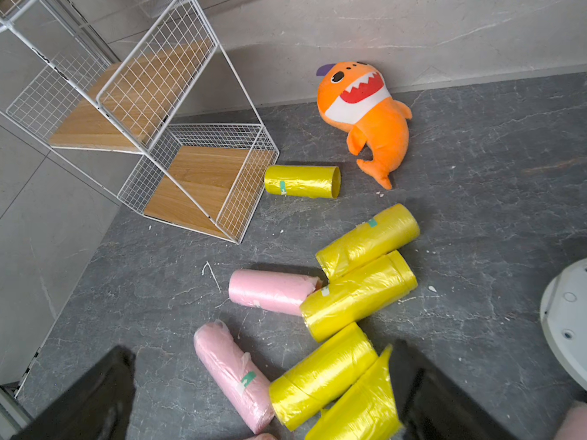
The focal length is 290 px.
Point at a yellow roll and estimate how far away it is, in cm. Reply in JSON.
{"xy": [331, 369], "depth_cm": 33.6}
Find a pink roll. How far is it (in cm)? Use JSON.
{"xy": [241, 380], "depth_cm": 36.8}
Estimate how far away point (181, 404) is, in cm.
43.1
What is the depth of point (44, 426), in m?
0.062
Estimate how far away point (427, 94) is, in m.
0.526
